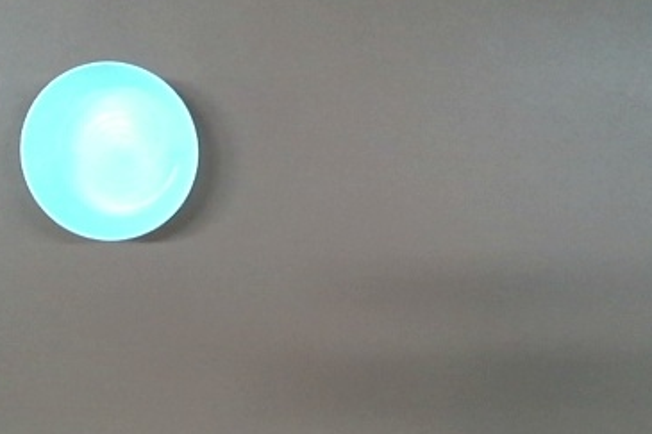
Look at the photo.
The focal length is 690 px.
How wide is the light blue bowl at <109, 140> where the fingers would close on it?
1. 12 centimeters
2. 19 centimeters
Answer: 1.
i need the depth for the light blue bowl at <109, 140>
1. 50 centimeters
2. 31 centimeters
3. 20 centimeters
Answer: 1.
